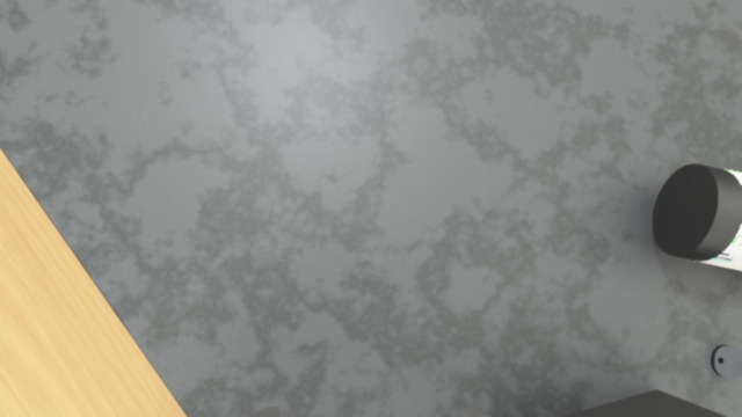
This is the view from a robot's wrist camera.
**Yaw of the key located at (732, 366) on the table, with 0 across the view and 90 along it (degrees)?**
0

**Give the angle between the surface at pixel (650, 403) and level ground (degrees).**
90

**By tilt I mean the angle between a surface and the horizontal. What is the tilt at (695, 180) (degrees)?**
90

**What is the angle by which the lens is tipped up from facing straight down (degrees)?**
8

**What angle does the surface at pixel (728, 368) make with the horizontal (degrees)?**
1

